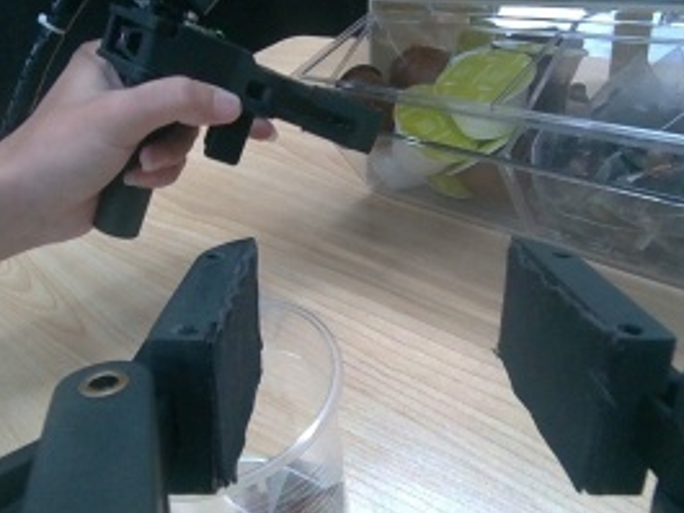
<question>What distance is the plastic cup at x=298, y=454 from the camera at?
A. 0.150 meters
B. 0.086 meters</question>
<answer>A.</answer>
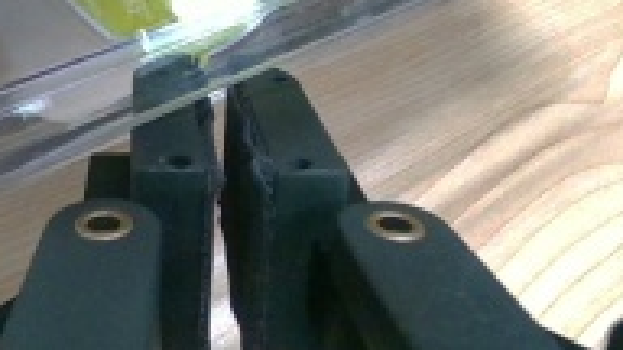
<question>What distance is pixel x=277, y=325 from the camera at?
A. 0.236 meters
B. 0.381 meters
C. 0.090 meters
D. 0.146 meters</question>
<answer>C.</answer>
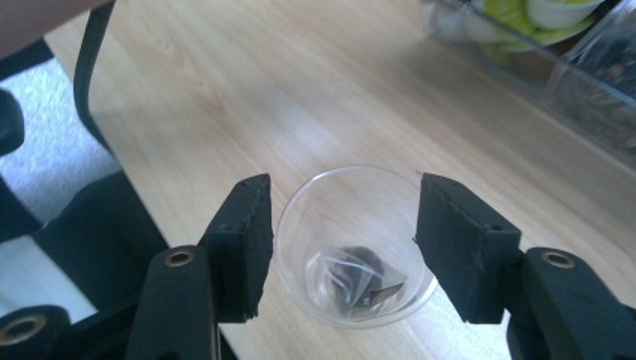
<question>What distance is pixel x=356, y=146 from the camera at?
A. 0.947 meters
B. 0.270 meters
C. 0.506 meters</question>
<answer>B.</answer>
